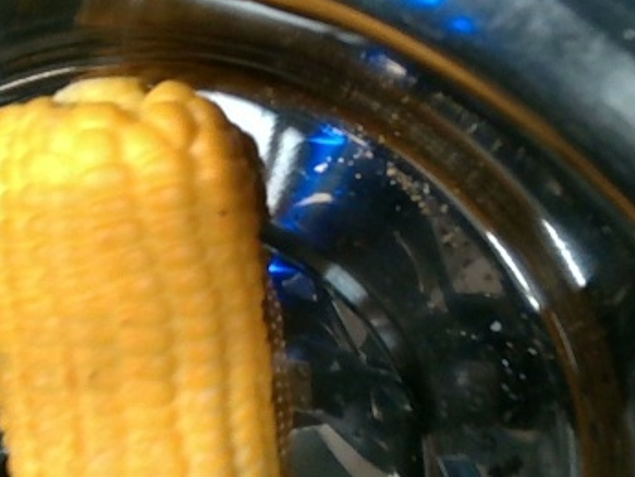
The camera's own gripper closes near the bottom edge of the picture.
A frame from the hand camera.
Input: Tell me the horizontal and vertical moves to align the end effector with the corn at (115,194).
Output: 0.7 inches to the left and 2.7 inches up.
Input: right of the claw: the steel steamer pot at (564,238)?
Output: yes
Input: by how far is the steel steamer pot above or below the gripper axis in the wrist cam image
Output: I'd say 2.2 inches up.
